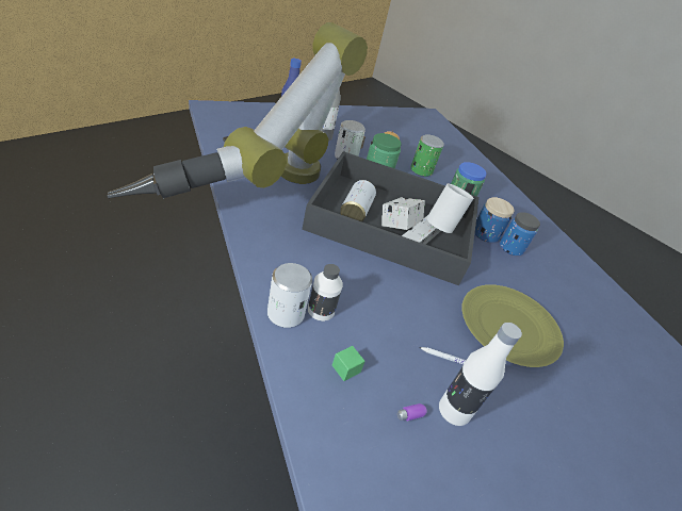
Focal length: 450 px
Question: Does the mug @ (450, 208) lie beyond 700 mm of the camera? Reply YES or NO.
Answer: YES

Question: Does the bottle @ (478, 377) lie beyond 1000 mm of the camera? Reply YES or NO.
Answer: NO

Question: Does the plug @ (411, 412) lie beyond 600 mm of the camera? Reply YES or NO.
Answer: YES

